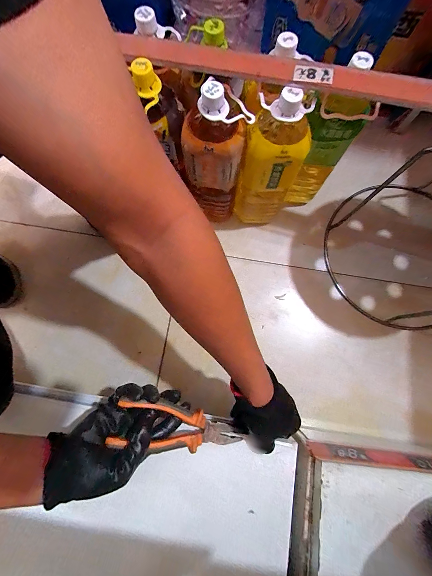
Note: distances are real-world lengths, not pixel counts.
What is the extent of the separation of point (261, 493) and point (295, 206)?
0.594 m

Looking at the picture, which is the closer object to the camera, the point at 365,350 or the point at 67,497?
the point at 67,497

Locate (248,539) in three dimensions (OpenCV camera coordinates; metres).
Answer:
(0.047, 0.370, 0.363)

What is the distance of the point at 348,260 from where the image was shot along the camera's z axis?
599 millimetres

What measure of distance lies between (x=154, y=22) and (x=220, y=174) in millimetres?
223

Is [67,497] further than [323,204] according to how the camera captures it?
No

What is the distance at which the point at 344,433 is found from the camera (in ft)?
1.707

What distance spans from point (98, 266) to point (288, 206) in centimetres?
49.6

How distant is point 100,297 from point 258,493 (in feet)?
1.633

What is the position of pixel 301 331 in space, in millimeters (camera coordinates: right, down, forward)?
(197, 99, 568)

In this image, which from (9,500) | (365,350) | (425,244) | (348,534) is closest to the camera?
(9,500)

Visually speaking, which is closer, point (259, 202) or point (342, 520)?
point (342, 520)

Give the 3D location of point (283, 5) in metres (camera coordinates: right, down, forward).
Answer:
(0.103, -0.432, 0.377)

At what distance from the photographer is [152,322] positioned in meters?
0.572

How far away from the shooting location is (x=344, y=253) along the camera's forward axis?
601mm

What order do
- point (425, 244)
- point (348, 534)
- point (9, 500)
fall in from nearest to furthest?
point (9, 500), point (348, 534), point (425, 244)

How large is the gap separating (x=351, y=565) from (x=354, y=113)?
2.204ft

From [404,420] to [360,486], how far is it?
0.235 m

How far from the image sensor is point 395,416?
0.535m

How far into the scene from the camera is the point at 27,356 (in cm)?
54.0

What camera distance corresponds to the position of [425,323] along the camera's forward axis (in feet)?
1.819

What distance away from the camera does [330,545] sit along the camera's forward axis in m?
0.365

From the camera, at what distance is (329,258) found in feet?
1.966
